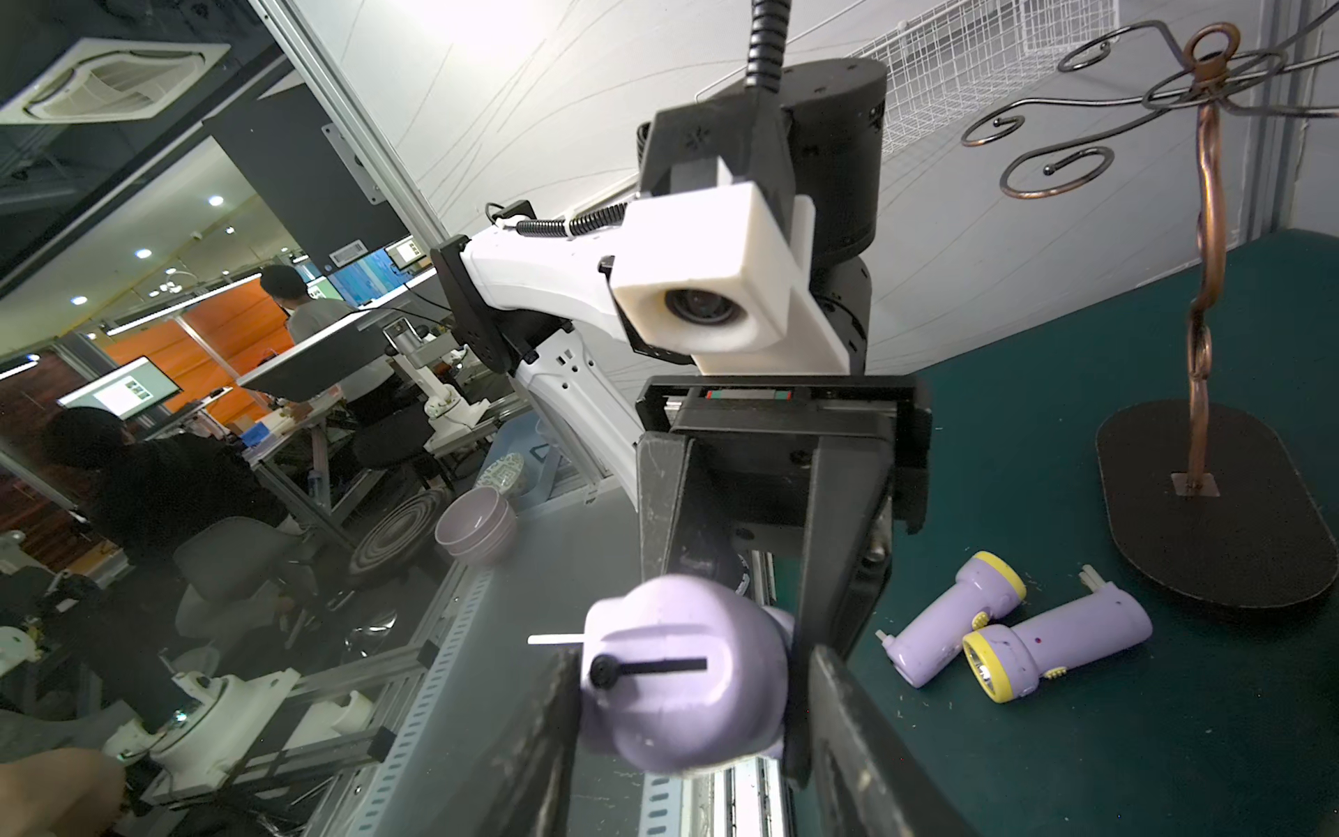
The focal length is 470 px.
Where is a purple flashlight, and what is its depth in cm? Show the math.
Position in the image: (987, 591)
Endpoints: (893, 663), (1012, 569)
Apparent span = sqrt((1012 - 893)**2 + (663 - 569)**2) = 152 px
True span ~ 12.6 cm
Depth = focal length * true span / apparent span = 470 * 12.6 / 152 = 39.0 cm
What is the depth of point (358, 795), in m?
0.546
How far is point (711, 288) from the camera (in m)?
0.094
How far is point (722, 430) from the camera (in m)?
0.158
